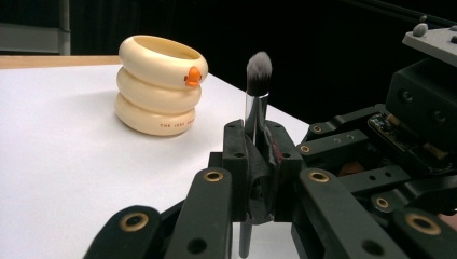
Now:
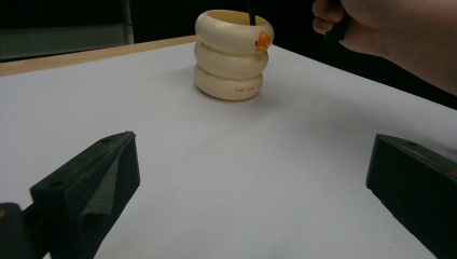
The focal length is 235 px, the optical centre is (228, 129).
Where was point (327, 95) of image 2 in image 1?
hidden
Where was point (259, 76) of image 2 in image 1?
[189, 111]
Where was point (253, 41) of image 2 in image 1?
[183, 76]
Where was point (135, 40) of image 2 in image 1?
[71, 49]
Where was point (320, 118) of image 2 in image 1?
hidden
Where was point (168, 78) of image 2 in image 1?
[86, 102]
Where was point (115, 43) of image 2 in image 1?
[47, 49]
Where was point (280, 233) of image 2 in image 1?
out of view
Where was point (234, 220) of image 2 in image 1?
out of view
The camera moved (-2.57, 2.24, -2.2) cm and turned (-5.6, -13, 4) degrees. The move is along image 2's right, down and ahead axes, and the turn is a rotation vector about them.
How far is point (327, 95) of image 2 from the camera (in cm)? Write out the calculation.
In image 1: hidden, so can't triangulate
Estimated depth ≈ 38.8 cm
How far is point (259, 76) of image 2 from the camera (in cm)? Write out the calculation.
In image 1: (189, 111)
Lens distortion: small
With the camera's turn undone = (189, 111) rotated by (5.6, 13, -4) degrees = (241, 89)
Shift in x = 241 - 259 = -18 px
Pixels from centre = 241 - 228 = 13 px
Depth = (focal length * move right - pixels from centre * move ahead) / shift = (235 * (-2.57) - 13 * (-2.2)) / (-18) = (-603.95 - (-28.6)) / (-18) = -575.35 / (-18) = 32.0 cm
